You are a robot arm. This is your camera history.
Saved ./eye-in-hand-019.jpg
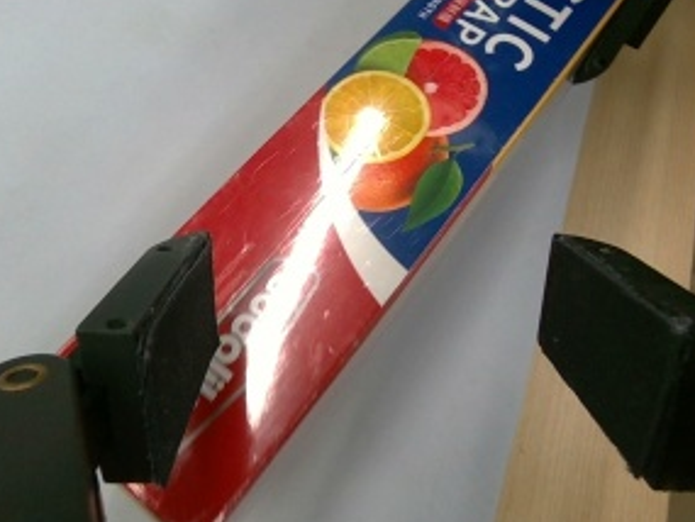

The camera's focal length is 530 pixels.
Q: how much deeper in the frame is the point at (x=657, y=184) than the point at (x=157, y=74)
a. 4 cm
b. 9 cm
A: a
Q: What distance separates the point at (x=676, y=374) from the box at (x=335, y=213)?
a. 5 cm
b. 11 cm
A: b
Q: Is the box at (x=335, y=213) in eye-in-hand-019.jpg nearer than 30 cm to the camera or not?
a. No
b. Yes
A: b
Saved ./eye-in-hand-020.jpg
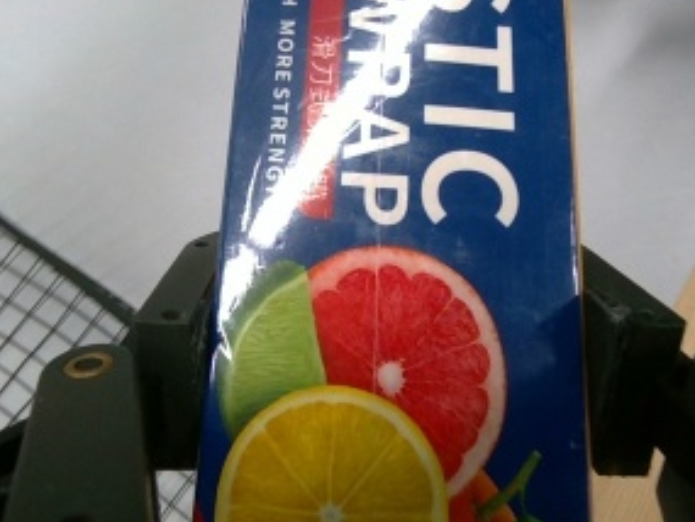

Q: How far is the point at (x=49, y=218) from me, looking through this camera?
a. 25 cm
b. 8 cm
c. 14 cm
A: a
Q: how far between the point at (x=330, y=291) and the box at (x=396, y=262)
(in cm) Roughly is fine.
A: 1 cm.
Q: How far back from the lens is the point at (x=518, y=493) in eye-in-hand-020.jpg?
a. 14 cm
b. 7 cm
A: b
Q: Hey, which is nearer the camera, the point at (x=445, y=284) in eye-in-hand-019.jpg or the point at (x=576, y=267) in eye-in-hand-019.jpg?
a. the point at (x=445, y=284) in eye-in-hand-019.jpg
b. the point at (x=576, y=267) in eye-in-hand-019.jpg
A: b
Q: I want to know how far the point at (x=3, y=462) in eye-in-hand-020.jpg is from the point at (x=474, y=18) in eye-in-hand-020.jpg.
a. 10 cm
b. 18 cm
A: a
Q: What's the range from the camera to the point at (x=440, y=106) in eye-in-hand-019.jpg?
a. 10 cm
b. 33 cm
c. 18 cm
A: c
